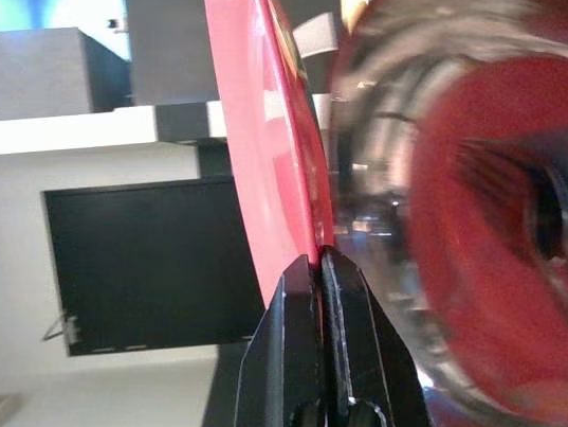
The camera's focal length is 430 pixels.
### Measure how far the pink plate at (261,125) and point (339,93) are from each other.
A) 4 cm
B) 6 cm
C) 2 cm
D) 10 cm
A) 4 cm

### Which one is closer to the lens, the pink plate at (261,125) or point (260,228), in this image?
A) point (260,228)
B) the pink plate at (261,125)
B) the pink plate at (261,125)

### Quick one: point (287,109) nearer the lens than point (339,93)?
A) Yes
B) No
A) Yes

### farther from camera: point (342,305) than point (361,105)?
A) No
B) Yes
A) No

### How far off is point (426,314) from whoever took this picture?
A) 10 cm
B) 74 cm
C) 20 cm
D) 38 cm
C) 20 cm

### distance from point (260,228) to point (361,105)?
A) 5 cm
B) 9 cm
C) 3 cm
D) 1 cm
B) 9 cm

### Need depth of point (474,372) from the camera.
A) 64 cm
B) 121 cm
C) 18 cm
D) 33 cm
C) 18 cm

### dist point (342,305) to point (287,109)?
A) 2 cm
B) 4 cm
B) 4 cm

